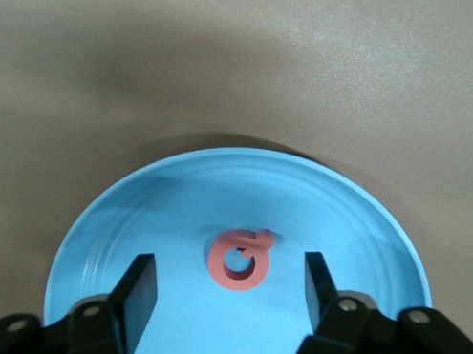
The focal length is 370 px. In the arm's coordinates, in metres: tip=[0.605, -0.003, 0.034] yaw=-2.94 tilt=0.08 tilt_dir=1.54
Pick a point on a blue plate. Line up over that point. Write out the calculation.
Blue plate: pixel (168, 209)
Where the gripper would land: (233, 237)
Gap right in the image ≈ -0.033 m
Gap up in the image ≈ 0.015 m
Image right, in the arm's axes = (cos(yaw), sin(yaw)) = (cos(-2.94), sin(-2.94)) = (-0.980, -0.200)
Image up, in the arm's axes = (-sin(yaw), cos(yaw)) = (0.200, -0.980)
Move = gap right × image right + gap up × image up = -0.033 × (-0.980, -0.200) + 0.015 × (0.200, -0.980) = (0.035, -0.008) m
New position = tip + move = (0.605, -0.003) + (0.035, -0.008) = (0.640, -0.011) m
Length of the move = √(0.035² + (-0.008)²) = 0.036 m
Already lined up (within 0.02 m)? 0.036 ≥ 0.02, so no
